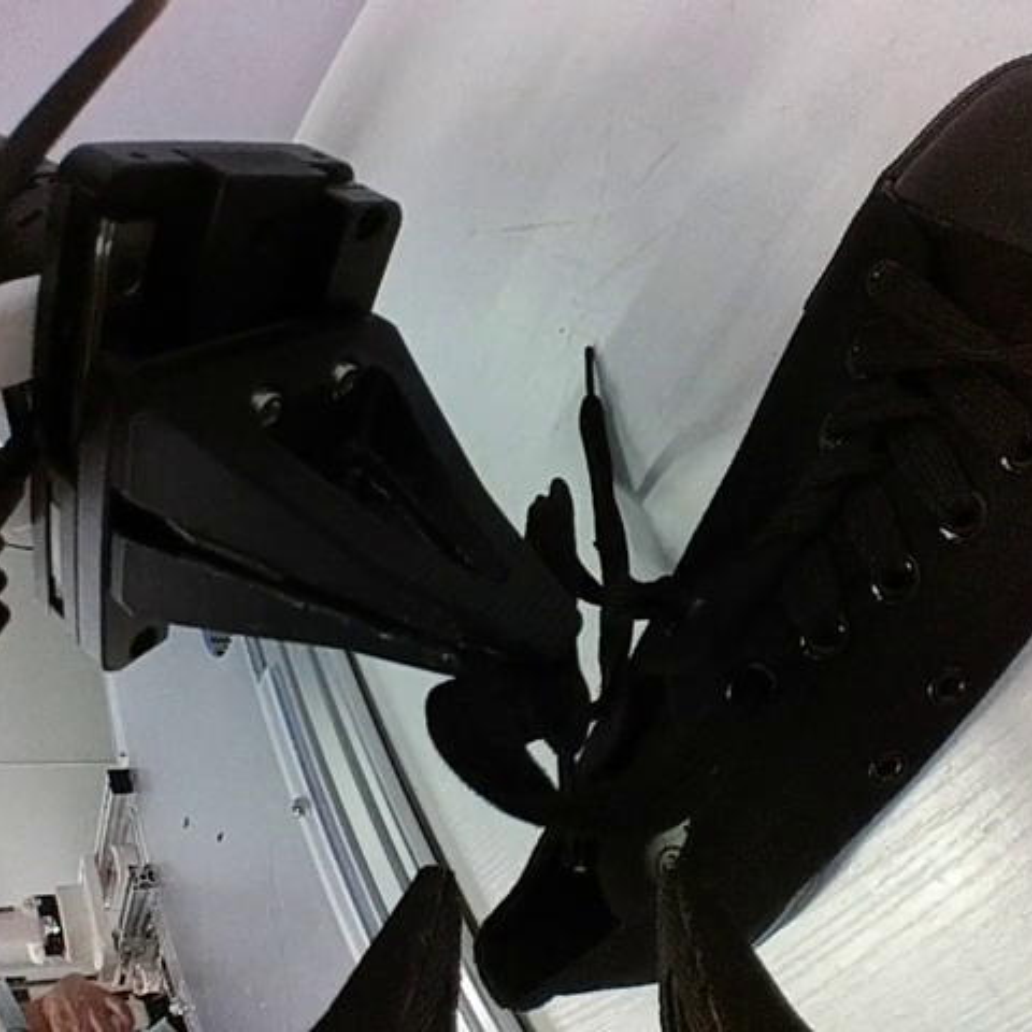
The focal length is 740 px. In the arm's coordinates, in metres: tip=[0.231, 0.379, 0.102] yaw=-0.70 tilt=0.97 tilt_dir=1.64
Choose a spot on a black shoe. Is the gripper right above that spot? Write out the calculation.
Black shoe: at (985, 392)
Going straight down, the gripper lands at: (778, 813)
Gap right in the image ≈ 0.045 m
Gap up in the image ≈ 0.075 m
Image right, in the arm's axes = (cos(yaw), sin(yaw)) = (cos(-0.70), sin(-0.70)) = (0.765, -0.644)
Image up, in the arm's axes = (-sin(yaw), cos(yaw)) = (0.644, 0.765)
Move = gap right × image right + gap up × image up = 0.045 × (0.765, -0.644) + 0.075 × (0.644, 0.765) = (0.083, 0.028) m
Target = tip + move = (0.231, 0.379) + (0.083, 0.028) = (0.314, 0.407) m
Distance to move = √(0.083² + 0.028²) = 0.088 m
Lined up (within 0.02 m)? 0.088 ≥ 0.02, so no
